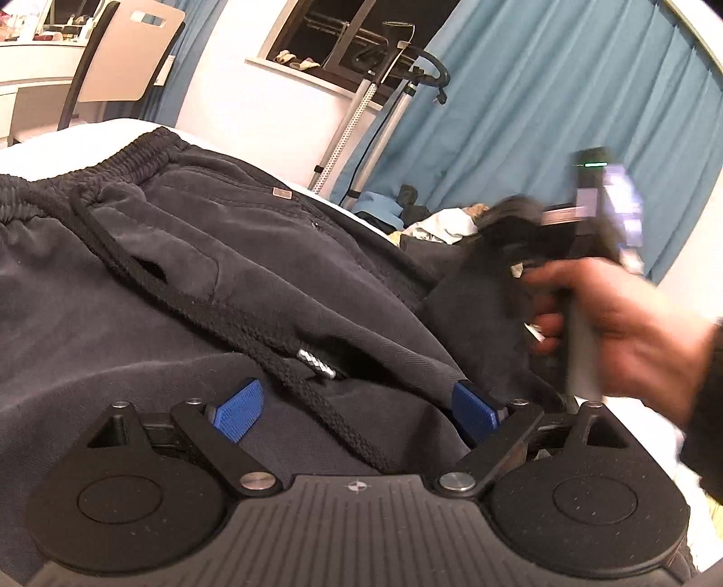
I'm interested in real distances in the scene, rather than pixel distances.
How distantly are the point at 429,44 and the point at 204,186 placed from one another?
3.979 feet

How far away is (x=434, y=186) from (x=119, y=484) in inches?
57.96

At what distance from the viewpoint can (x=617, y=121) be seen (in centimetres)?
102.3

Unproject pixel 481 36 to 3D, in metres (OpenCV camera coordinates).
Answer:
(0.516, -1.088, 0.982)

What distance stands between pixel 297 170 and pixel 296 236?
1.297m

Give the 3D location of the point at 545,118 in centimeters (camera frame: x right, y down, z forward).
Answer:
(81.7, -79.9, 112.1)

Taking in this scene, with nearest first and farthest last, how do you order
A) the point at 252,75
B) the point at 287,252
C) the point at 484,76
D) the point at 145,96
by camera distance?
the point at 287,252 < the point at 145,96 < the point at 484,76 < the point at 252,75

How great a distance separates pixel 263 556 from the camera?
42 millimetres

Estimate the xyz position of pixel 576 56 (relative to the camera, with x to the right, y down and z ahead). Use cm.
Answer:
(96.9, -108.5, 92.9)

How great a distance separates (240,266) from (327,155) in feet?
3.556

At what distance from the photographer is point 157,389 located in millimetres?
130

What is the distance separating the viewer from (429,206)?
138.9 centimetres

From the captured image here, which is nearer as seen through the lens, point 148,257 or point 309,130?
point 148,257

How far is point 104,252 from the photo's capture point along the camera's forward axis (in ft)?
0.542

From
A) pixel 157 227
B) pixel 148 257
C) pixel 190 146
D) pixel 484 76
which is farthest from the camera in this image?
pixel 484 76

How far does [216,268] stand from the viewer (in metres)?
0.192

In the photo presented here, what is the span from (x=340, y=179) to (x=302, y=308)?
3.555 ft

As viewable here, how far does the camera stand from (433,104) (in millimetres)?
1171

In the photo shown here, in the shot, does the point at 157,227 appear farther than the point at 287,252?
No

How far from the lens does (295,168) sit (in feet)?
4.671

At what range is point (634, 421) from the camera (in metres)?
0.431

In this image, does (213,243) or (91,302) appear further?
(213,243)

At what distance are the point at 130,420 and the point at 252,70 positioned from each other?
165.0cm
